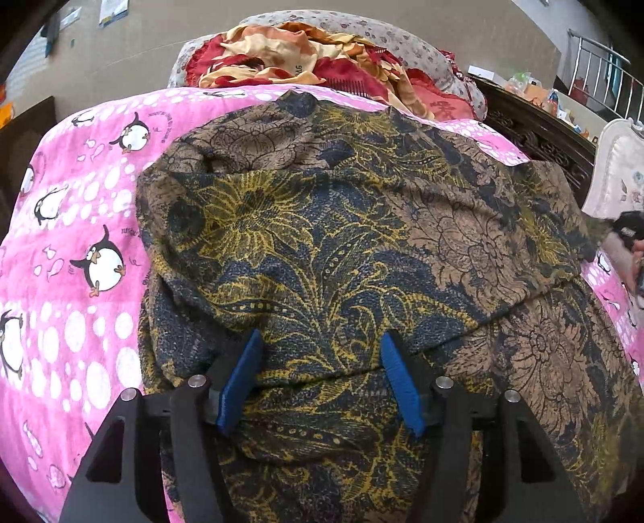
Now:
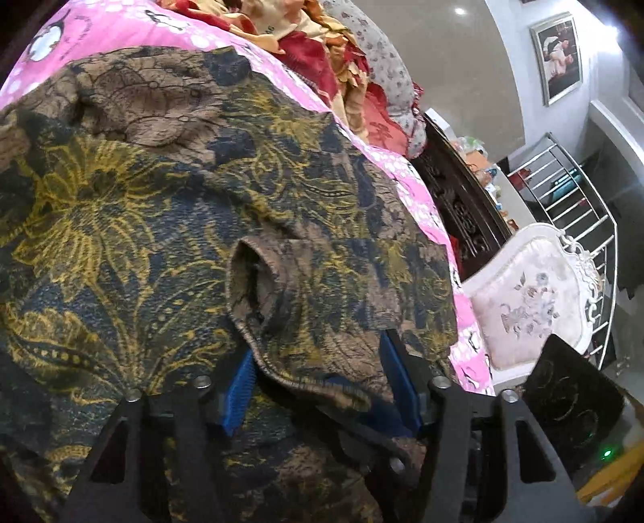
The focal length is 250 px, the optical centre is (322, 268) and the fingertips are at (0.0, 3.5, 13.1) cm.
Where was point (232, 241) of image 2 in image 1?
[366, 207]
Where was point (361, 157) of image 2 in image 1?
[434, 129]
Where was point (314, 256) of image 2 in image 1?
[431, 204]
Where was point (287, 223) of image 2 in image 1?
[399, 183]
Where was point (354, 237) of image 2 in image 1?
[457, 187]
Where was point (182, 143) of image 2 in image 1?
[298, 162]
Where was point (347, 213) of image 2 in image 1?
[443, 171]
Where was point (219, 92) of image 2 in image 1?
[304, 122]
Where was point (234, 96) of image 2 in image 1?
[316, 120]
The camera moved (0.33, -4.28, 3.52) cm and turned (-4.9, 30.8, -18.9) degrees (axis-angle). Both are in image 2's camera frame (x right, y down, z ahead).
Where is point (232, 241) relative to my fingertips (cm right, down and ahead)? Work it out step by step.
Match in image 1: (366, 207)
Lens distortion: small
Corrected for the turn = (366, 207) rotated by (4.9, -30.8, 18.9) degrees = (252, 177)
Shift in y = 177 − 241 = -64 px
Pixels from centre = 177 − 268 = -91 px
Depth = (focal length × move down − pixels from centre × move ahead) / shift = (250 × (-4.28) − (-91) × 3.52) / (-64) = (-1070 − (-320.32)) / (-64) = -749.68 / (-64) = 11.7 cm
Right of the camera ≈ -4.4 cm
Down from the camera ≈ -1.3 cm
From the fingertips = (right, down, depth) − fingertips = (-4.4, -1.3, 11.7) − (0.0, 3.5, 13.1) = (-4.4, -4.8, -1.4) cm
Would closing now pinch that exact spot? no
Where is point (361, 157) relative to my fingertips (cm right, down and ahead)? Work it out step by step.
Match in image 1: (434, 129)
Lens distortion: too large to triangulate
Depth ≈ 26.7 cm
Right of the camera ≈ 4.6 cm
Down from the camera ≈ -13.0 cm
From the fingertips = (right, down, depth) − fingertips = (4.6, -13.0, 26.7) − (0.0, 3.5, 13.1) = (4.6, -16.5, 13.6) cm
Would closing now pinch that exact spot? no
